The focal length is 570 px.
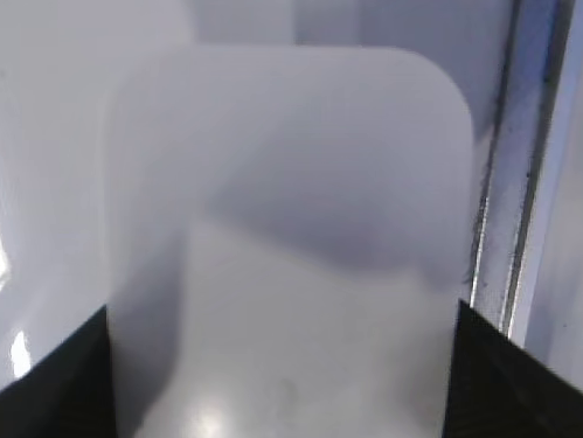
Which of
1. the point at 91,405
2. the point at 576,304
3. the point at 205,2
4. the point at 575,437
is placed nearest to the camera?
the point at 575,437

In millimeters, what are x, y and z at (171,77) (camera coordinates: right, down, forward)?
(-19, -22, 91)

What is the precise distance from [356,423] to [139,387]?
3.9 centimetres

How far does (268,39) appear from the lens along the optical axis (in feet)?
0.530

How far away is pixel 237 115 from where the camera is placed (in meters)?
0.092

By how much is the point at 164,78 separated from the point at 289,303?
1.65 inches

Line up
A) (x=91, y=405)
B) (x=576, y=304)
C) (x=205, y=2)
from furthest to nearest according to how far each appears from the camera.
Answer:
(x=576, y=304) > (x=205, y=2) > (x=91, y=405)

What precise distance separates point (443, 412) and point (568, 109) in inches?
4.03

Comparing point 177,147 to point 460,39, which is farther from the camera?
point 460,39

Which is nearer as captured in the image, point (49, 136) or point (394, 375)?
point (394, 375)

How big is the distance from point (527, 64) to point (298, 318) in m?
0.108

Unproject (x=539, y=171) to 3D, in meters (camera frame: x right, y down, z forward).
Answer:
(0.074, -0.014, 0.172)

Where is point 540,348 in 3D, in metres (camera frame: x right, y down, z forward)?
(0.089, 0.046, 0.207)

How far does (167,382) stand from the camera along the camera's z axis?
0.100 meters

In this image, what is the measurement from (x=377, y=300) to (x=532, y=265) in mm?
109

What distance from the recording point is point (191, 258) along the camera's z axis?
0.313ft

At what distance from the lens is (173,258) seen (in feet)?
0.313

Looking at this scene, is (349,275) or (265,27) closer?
(349,275)

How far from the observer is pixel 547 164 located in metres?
0.171

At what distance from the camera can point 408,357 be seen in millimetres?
101

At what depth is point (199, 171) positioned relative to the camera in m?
0.093

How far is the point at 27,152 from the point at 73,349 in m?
0.109

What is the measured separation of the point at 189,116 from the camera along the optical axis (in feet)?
0.301
